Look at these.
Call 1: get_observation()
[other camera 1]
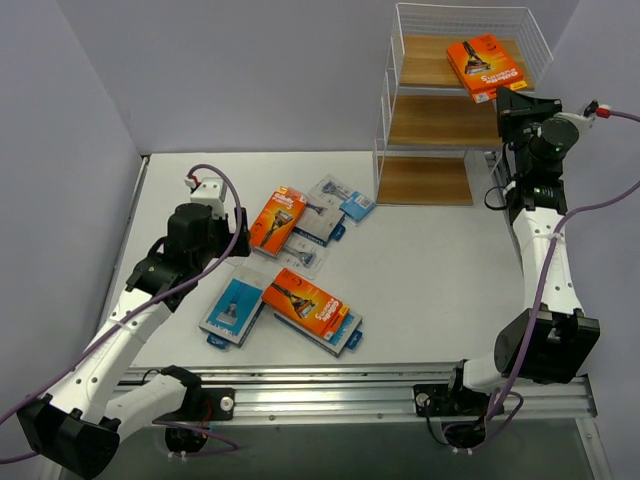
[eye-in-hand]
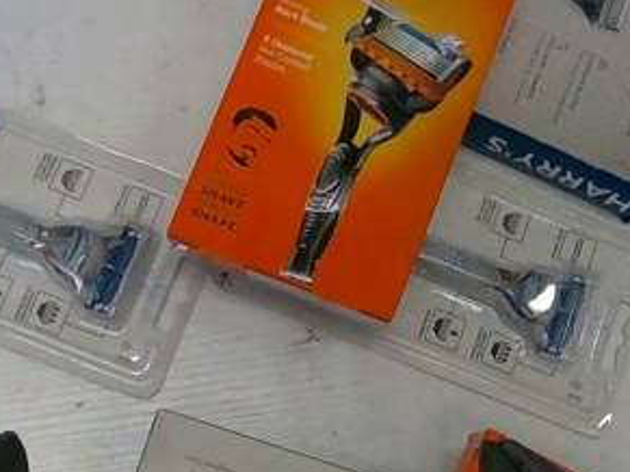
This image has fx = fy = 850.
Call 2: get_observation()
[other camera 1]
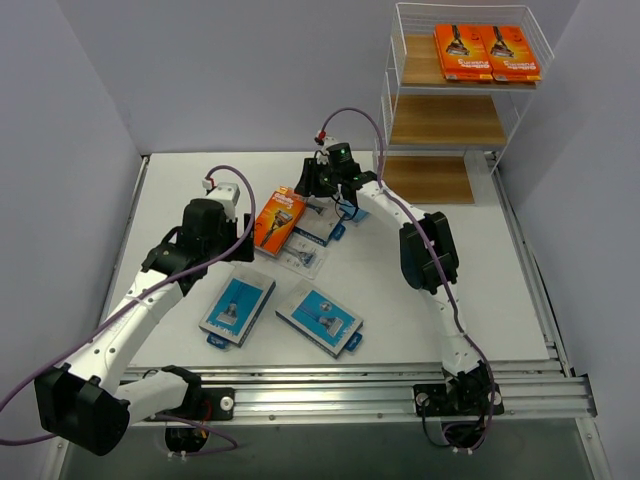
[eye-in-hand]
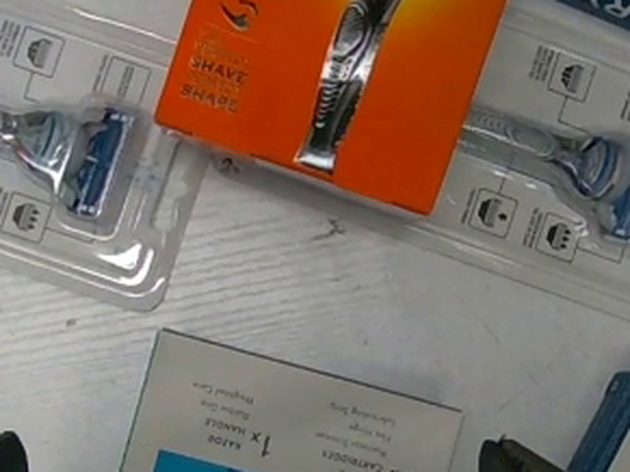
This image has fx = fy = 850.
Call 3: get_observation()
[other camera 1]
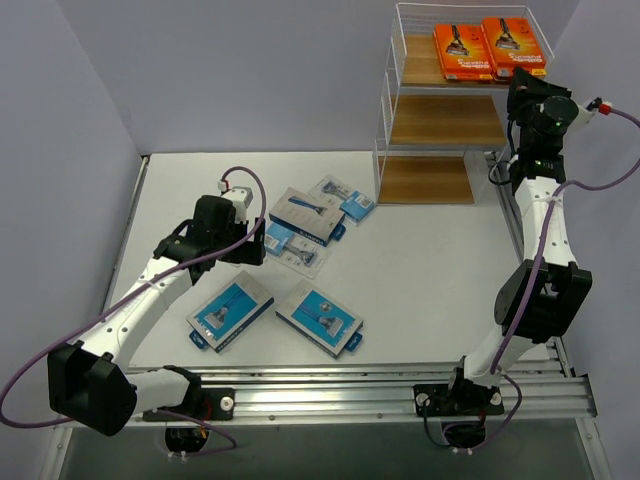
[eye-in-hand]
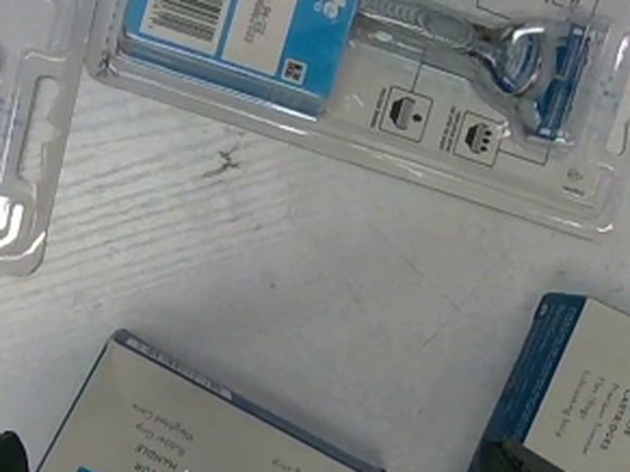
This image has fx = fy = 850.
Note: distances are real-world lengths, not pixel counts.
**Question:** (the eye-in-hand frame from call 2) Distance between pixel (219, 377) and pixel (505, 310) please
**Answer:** approximately 11.9cm

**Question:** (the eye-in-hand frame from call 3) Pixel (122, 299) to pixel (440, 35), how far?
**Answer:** approximately 13.9cm

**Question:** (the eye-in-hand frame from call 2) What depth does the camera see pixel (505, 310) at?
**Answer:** approximately 33.8cm

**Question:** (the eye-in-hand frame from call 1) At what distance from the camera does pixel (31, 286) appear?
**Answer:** approximately 37.5cm

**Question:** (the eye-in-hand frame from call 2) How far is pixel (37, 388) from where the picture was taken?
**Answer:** approximately 31.7cm

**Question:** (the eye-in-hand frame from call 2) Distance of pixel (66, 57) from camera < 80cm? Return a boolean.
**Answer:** true

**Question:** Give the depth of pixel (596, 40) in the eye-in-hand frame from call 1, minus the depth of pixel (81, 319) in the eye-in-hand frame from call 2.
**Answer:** 9.2cm

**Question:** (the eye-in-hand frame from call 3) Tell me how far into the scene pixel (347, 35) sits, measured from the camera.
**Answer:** approximately 28.5cm

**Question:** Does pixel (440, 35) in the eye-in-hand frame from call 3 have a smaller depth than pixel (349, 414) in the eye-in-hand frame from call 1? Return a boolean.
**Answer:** true

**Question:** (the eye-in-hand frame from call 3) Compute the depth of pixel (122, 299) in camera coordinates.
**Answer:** approximately 29.3cm

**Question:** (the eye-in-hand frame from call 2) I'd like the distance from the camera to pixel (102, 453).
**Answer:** approximately 31.6cm

